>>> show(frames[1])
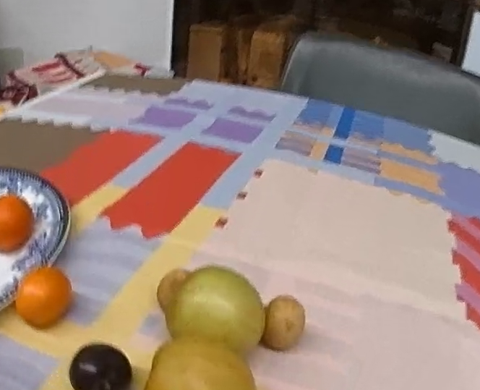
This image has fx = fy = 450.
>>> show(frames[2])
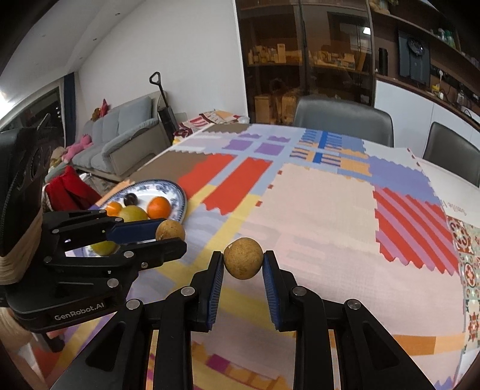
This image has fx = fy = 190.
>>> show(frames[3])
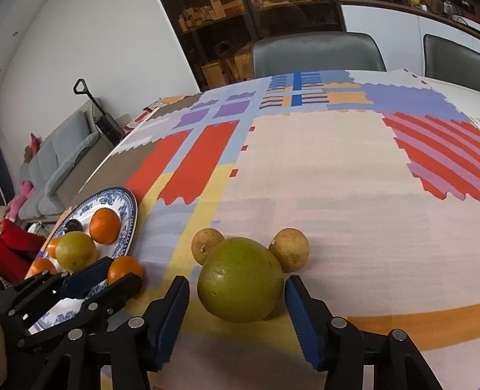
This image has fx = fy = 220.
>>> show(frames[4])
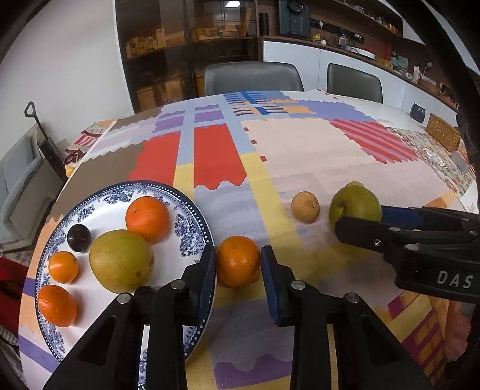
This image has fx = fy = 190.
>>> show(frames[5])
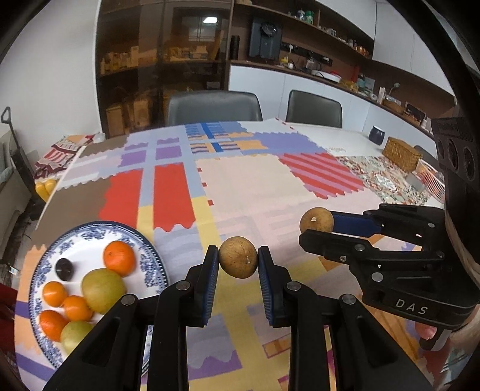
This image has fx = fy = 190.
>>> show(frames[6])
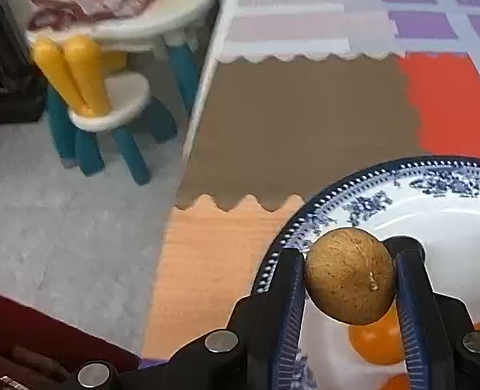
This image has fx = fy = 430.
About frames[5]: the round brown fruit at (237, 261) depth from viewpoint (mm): 110
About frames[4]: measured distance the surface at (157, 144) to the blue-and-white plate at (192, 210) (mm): 195
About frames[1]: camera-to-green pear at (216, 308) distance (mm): 198
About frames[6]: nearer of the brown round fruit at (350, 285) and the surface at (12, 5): brown round fruit at (350, 285)
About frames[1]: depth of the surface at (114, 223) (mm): 324
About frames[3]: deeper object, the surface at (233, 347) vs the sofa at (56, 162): sofa at (56, 162)
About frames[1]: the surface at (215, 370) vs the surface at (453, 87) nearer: surface at (215, 370)
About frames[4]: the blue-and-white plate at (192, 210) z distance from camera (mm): 158
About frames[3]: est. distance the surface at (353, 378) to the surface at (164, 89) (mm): 1823
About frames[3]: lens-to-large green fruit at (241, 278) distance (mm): 98
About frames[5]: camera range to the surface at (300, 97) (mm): 802
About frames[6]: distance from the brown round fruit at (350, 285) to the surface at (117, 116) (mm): 1162
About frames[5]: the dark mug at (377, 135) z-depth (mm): 724
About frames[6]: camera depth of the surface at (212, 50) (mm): 390
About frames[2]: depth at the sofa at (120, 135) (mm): 1431
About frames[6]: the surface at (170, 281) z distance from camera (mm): 230
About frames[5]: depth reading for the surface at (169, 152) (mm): 397
